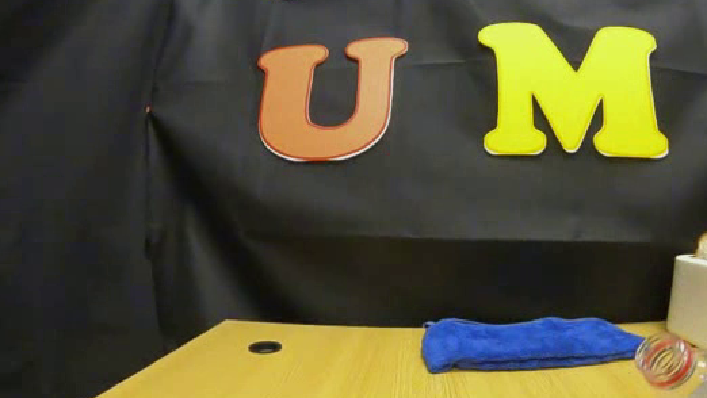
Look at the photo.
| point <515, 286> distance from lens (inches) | 27 |
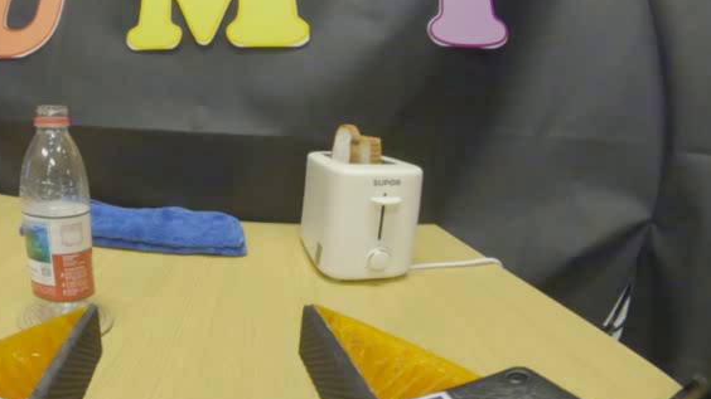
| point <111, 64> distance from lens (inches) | 25 |
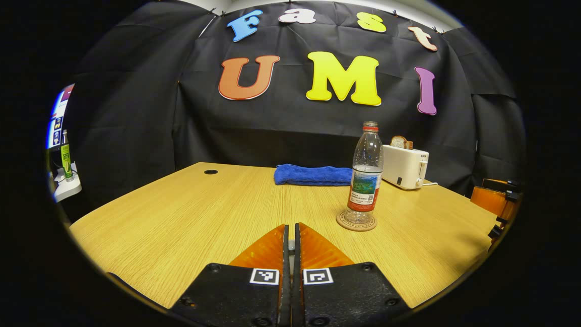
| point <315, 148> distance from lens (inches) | 26 |
